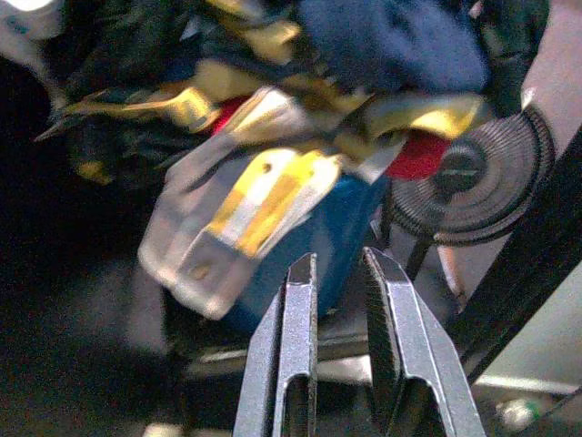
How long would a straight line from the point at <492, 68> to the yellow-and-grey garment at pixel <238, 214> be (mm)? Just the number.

236

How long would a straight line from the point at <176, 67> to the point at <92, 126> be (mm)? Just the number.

96

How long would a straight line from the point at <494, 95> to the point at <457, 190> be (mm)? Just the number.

476

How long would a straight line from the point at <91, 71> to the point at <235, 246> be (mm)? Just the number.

168

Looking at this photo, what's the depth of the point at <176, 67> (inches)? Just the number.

11.3

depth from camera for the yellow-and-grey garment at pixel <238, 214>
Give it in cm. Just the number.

29.5

